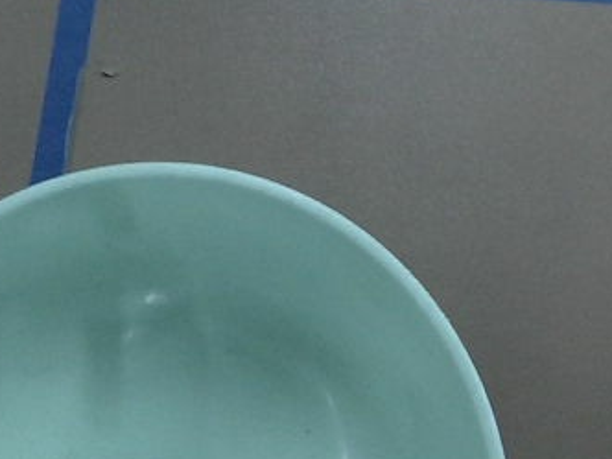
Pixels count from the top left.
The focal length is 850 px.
> Give the depth of point [222, 279] relative to the camera. Use mm. Roughly is fine.
The camera is separated from point [222, 279] by 195 millimeters.
> Give the depth of point [229, 253] relative to the camera. Use mm. Roughly is fine.
The camera is separated from point [229, 253] by 188 millimeters.
> Give the depth of point [594, 107] relative to the camera. Use mm. Roughly is fine.
The camera is separated from point [594, 107] by 229 millimeters.
> Give the depth of point [577, 445] relative to the camera. Use mm. Roughly is fine.
The camera is separated from point [577, 445] by 217 millimeters.
> Give the depth of point [305, 83] relative to the camera. Use mm. Roughly is fine.
The camera is separated from point [305, 83] by 226 millimeters.
> Give the depth of point [115, 225] relative to the camera. Use mm. Roughly is fine.
The camera is separated from point [115, 225] by 183 millimeters.
> How far away does point [347, 212] sit from the point where this was shot? Use mm. Roughly is fine.
The camera is separated from point [347, 212] by 222 millimeters.
